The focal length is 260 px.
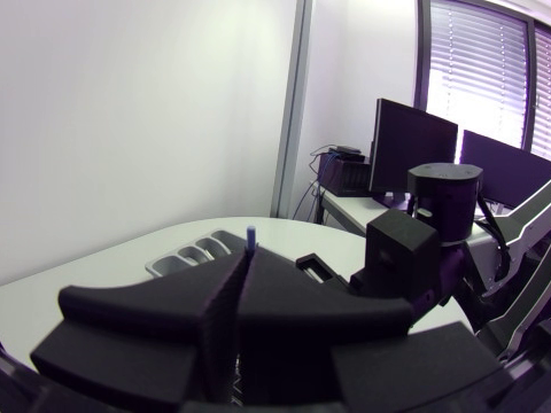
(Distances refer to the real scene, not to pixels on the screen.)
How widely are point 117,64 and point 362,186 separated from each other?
1.307 m

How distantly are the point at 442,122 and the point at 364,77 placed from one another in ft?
3.007

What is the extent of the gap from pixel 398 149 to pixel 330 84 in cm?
86.5

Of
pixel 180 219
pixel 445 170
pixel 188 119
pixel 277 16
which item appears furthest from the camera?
pixel 277 16

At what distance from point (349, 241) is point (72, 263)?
0.887 metres

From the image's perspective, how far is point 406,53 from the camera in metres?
1.711

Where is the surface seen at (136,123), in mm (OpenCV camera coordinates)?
(-395, -231, 634)

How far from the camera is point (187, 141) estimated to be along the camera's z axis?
82.3 centimetres

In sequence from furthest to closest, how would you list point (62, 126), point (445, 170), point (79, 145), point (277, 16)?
point (277, 16) > point (79, 145) > point (62, 126) > point (445, 170)

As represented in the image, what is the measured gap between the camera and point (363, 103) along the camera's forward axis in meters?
1.963

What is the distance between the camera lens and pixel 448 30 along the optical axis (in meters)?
1.565

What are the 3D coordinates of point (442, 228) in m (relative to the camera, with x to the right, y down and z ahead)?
(0.131, 0.020, 0.174)

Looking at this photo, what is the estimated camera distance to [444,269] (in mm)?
176

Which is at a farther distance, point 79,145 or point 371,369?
point 79,145

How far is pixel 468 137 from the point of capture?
1257mm

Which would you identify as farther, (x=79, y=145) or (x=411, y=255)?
(x=79, y=145)

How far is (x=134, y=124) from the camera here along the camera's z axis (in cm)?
63.3

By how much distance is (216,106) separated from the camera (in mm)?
884

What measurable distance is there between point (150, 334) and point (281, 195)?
0.991 metres

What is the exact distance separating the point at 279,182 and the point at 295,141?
0.172 metres

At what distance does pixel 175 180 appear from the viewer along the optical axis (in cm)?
82.5

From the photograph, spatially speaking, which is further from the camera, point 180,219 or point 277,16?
point 277,16

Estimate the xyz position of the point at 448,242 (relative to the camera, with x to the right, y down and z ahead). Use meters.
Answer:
(0.140, 0.032, 0.177)
